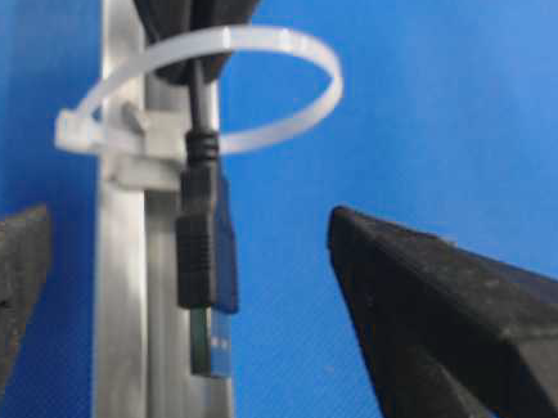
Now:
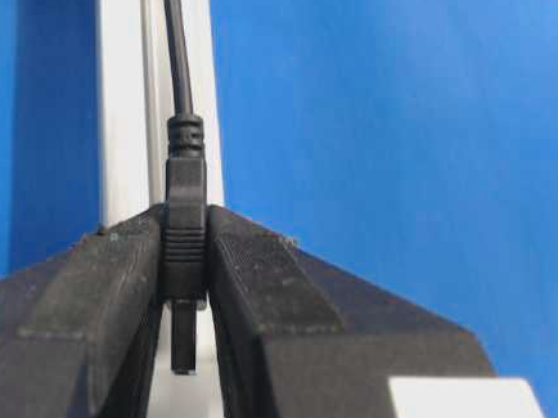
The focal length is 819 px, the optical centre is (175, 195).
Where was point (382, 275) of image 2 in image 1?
out of view
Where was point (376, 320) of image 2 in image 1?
on the gripper
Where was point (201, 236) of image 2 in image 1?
moved
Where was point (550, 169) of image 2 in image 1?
out of view
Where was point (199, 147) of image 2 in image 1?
moved
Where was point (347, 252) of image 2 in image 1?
out of view
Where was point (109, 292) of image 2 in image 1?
on the gripper
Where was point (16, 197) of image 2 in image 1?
out of view
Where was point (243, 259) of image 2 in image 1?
on the gripper
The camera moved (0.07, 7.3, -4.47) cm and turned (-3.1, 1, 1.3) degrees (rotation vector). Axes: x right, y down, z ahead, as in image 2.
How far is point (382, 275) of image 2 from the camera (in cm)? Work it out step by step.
Same point in image 1: out of view, so can't triangulate
Depth by eye ≈ 22.3 cm
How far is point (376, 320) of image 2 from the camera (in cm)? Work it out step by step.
Same point in image 1: it moves with the camera, so can't triangulate
Depth by eye ≈ 8.0 cm
